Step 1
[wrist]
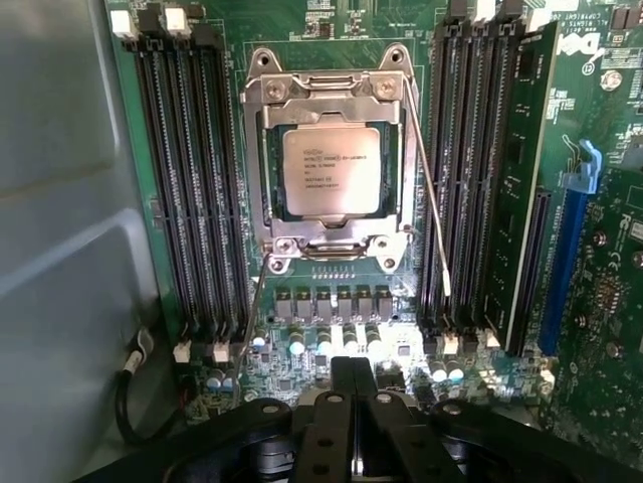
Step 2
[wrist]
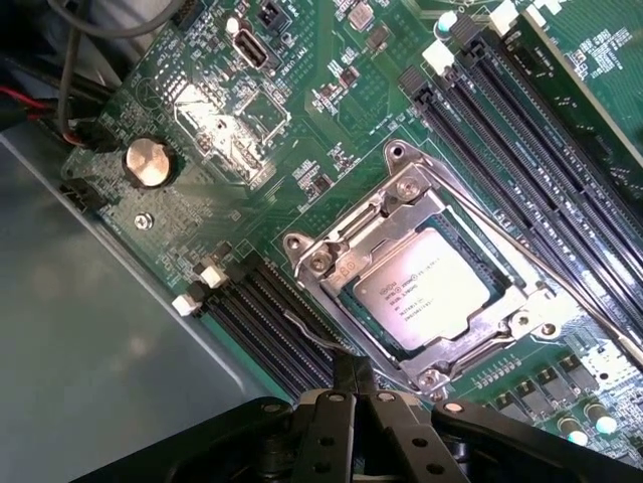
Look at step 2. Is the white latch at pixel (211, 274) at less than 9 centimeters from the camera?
no
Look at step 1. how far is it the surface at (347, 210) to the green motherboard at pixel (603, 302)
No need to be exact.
~12 centimeters
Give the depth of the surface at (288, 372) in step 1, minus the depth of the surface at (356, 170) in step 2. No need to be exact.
7 centimeters
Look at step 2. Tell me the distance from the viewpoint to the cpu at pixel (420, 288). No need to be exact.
~16 centimeters
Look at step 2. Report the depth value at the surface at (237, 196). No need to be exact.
~17 centimeters
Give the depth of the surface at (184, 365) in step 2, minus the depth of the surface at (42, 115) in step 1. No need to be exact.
5 centimeters
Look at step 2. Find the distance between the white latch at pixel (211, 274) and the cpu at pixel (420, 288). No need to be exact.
~8 centimeters
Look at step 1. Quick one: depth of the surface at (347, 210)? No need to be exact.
~18 centimeters
